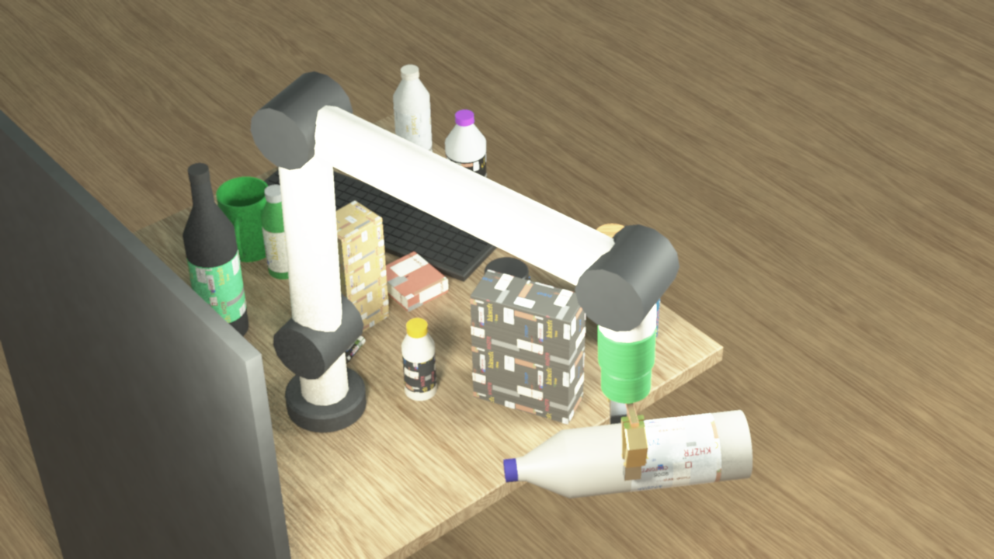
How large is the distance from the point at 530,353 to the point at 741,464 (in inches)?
14.16

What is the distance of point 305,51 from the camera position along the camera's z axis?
4.41 meters

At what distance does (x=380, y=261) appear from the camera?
2.38 metres

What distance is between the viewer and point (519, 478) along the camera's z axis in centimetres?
201.0

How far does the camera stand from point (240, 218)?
2498 millimetres

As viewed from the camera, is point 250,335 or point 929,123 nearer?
point 250,335

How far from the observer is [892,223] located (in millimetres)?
3773

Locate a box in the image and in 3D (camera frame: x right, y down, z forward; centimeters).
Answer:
[414,282], at (-12.9, 0.4, 247.6)

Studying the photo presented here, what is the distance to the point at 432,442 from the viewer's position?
7.363 ft

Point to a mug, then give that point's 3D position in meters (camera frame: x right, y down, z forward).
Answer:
[245, 214], at (-0.398, -0.102, 2.502)

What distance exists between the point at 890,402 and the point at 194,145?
186.8 centimetres

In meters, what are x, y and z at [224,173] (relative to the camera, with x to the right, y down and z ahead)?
(-0.682, -0.266, 3.968)

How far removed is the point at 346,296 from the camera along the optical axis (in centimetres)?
236.1

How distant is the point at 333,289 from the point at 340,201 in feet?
1.78

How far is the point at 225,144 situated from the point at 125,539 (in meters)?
1.76

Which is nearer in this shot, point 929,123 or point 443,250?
point 443,250

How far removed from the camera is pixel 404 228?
8.524 ft

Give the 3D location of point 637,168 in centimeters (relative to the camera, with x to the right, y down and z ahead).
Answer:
(35.2, -27.7, 395.9)

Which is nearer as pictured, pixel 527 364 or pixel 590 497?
pixel 527 364
